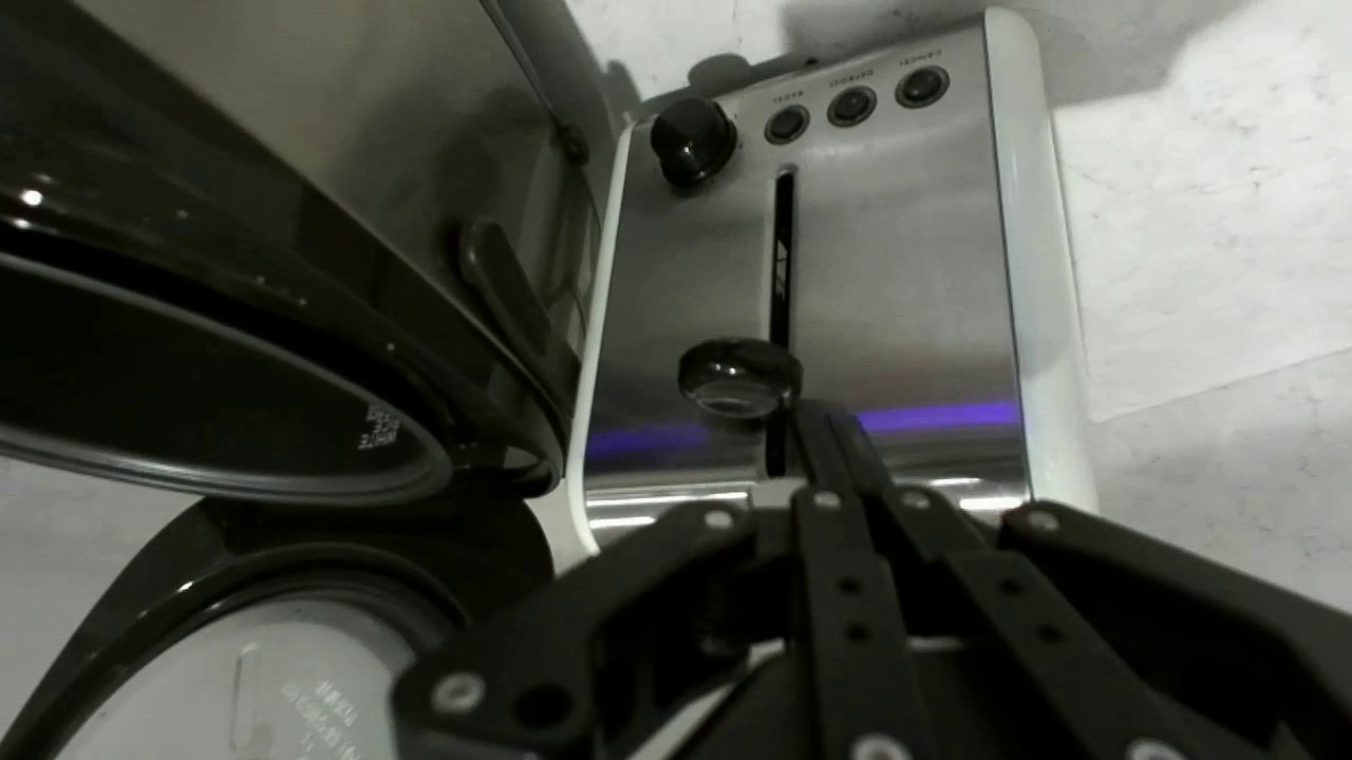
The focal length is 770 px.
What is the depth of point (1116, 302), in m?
0.433
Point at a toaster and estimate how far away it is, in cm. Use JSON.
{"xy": [907, 263], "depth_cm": 22.1}
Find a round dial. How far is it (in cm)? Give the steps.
Position in the image: (693, 139)
Edge pixels: (671, 104), (713, 174)
Size in the image = √((713 - 671)² + (174 - 104)²) = 82 px
Real size ≈ 2.9 cm
Depth = focal length × real size / size in the image = 770 × 2.9 / 82 = 27.2 cm
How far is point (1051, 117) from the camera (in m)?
0.315
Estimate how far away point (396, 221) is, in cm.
19.1
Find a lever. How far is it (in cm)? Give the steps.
Position in the image: (740, 377)
Edge pixels: (678, 377), (800, 382)
Size in the image = √((800 - 678)² + (382 - 377)²) = 122 px
Real size ≈ 3.2 cm
Depth = focal length × real size / size in the image = 770 × 3.2 / 122 = 20.2 cm
